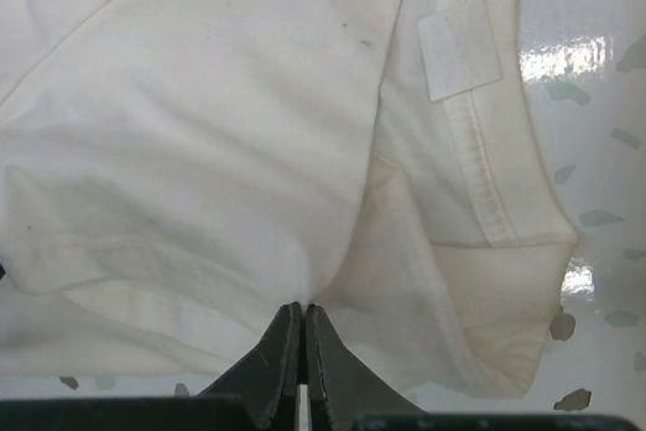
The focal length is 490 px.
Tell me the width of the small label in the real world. Roughly 0.026 meters.
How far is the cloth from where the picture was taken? Roughly 0.199 meters.
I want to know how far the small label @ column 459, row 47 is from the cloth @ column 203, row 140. Roughly 0.106 meters.
